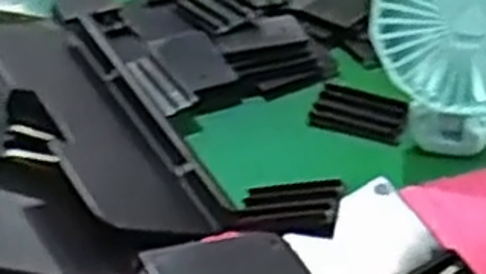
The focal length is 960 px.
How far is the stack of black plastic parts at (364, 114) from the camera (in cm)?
56.8
